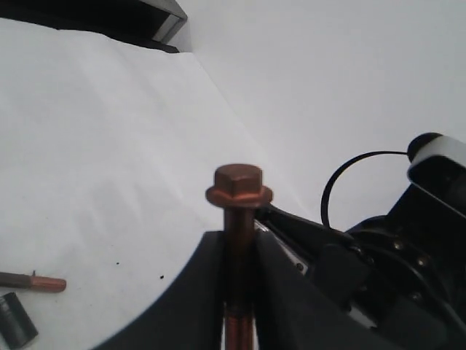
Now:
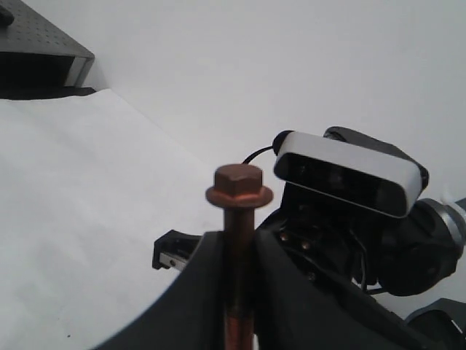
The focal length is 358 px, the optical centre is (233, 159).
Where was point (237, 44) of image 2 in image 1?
[330, 39]
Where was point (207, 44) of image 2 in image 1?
[300, 31]
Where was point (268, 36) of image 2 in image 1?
[365, 38]
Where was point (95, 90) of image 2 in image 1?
[178, 50]
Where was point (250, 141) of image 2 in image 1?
[313, 139]
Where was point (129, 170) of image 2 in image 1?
[194, 133]
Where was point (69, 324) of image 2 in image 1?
[119, 253]
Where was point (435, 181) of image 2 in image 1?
out of view
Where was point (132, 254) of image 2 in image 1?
[182, 210]
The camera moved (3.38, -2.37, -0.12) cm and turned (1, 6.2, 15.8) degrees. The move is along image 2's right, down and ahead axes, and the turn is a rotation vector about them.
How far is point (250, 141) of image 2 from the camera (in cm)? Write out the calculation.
Same point in image 1: (313, 139)
Lens distortion: small
Without the rotation = (313, 139) rotated by (-1, -6.2, -15.8) degrees = (266, 130)
Disparity in x = 266 - 250 = 16 px
Pixels from centre = 266 - 233 = 33 px
Depth = (focal length * move right - pixels from centre * move ahead) / disparity = (358 * 3.38 - 33 * (-0.12)) / 16 = (1210.04 - (-3.96)) / 16 = 1214 / 16 = 75.9 cm
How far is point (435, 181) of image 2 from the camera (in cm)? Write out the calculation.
Same point in image 1: out of view, so can't triangulate
Depth by eye ~ 69.8 cm
